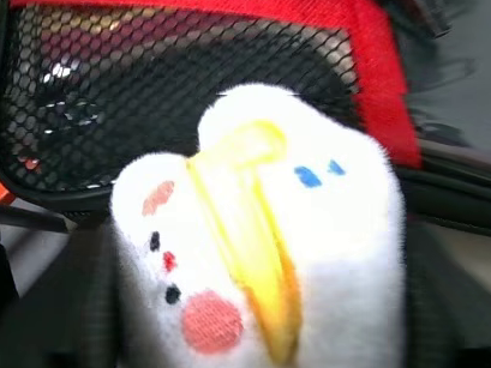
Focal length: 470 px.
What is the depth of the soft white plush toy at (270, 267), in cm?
7.5
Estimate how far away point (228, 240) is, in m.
0.071
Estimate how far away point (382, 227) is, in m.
0.071
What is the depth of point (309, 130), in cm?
8.0
